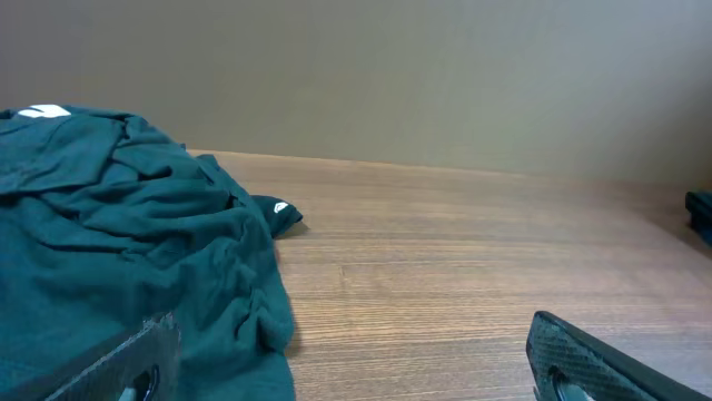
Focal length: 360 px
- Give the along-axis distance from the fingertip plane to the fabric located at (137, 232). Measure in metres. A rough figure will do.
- About 0.17 m.
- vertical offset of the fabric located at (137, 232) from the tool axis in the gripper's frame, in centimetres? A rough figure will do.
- Down 7 cm.
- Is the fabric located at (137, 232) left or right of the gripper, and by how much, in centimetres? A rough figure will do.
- Left 17 cm.
